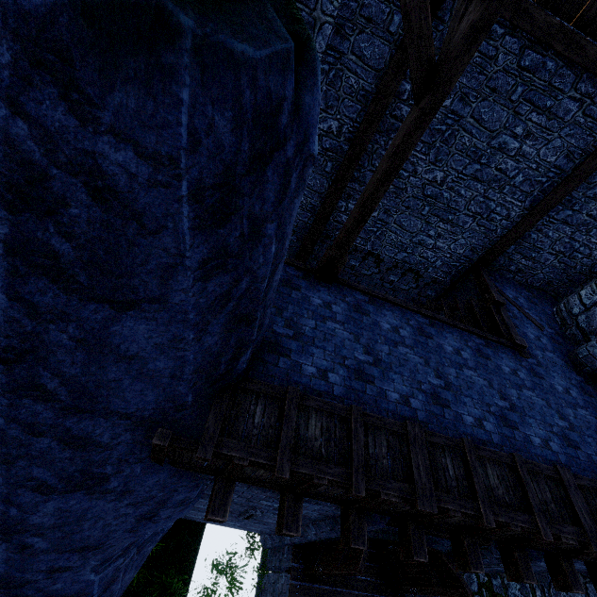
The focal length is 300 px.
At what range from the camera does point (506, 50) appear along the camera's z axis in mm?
5974

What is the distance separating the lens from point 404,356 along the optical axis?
18.5 feet

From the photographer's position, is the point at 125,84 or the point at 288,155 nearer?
the point at 125,84

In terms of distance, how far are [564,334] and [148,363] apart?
35.1 ft

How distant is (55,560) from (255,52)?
648 centimetres

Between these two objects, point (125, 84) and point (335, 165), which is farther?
point (335, 165)

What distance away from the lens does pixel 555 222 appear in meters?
8.30

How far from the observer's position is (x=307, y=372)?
466 cm

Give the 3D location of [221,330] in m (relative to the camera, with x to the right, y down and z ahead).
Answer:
(-0.87, 0.36, 3.41)

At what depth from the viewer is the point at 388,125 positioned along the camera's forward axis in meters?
7.13

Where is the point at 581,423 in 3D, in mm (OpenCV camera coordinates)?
(5910, 2624, 6298)

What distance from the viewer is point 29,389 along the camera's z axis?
2.74 metres

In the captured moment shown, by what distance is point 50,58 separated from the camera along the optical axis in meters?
1.76

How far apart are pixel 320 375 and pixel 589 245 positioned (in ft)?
30.8

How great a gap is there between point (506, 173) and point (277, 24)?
742 cm

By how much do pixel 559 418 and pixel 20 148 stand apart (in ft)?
29.3

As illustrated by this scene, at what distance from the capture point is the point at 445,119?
691cm

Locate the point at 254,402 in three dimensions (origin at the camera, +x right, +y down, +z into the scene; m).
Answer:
(-0.60, 1.39, 4.04)

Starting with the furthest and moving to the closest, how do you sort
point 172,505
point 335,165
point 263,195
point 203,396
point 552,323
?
point 552,323
point 335,165
point 172,505
point 203,396
point 263,195

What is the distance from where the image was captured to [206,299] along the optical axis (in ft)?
9.97

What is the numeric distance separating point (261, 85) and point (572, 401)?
863cm

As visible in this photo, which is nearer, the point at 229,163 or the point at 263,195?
the point at 229,163

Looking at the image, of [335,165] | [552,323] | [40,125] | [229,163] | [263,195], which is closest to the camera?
[40,125]
